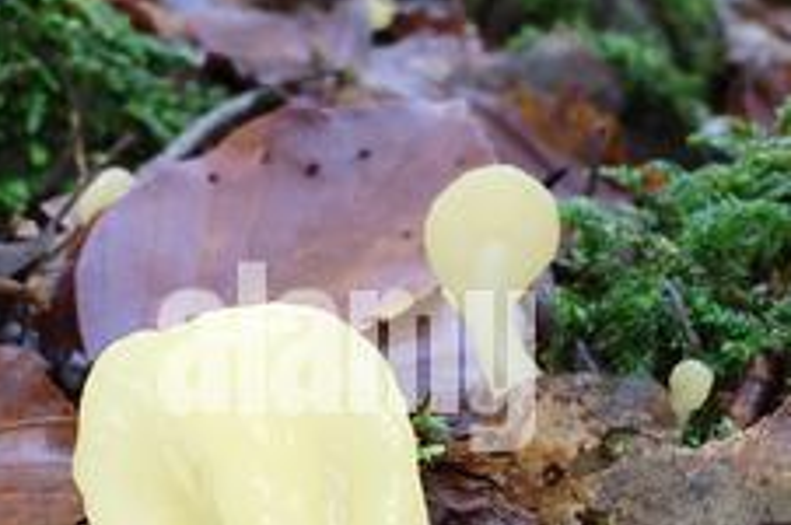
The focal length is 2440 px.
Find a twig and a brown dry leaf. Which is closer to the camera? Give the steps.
Twig: pixel (218, 124), depth ≈ 40.4 cm
Brown dry leaf: pixel (281, 211), depth ≈ 35.7 cm
Depths: 35.7 < 40.4
Closer: brown dry leaf
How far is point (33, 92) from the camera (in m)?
0.399
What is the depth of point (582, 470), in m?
0.302
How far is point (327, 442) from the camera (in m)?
0.268
